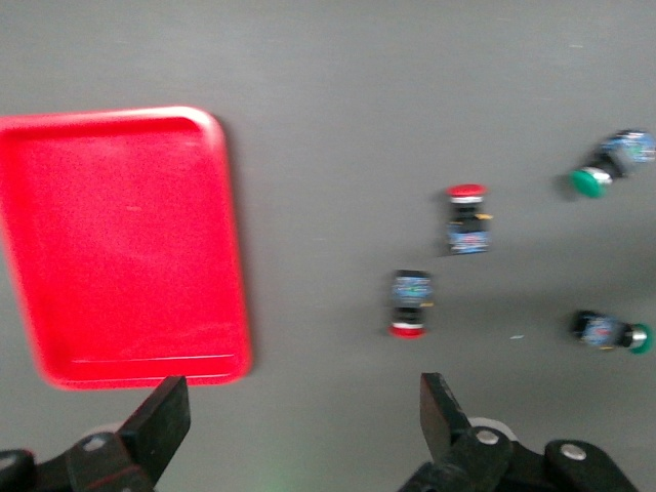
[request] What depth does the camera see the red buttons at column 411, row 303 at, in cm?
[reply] 46.8
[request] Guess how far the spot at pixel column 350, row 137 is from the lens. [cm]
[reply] 44.8
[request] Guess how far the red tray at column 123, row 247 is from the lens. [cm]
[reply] 48.2
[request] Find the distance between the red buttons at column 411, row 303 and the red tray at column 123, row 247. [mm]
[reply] 354
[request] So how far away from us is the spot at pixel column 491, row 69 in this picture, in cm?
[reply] 42.7
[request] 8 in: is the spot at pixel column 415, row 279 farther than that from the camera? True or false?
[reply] True.
